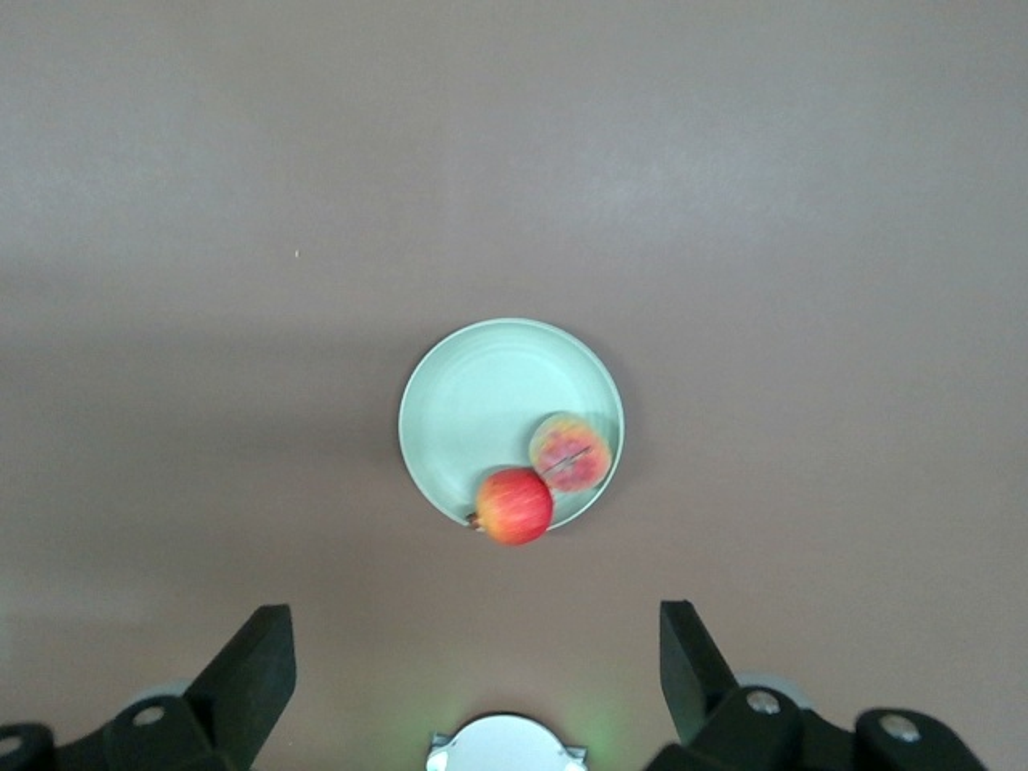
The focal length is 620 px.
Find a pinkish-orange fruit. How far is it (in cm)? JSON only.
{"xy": [569, 453], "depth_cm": 59.0}
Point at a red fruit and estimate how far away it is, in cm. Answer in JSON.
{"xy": [516, 501], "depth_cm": 60.5}
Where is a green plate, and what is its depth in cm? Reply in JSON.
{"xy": [484, 389], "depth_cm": 63.3}
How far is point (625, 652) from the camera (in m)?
0.693
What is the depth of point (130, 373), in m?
0.659
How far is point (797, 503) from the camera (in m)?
0.641
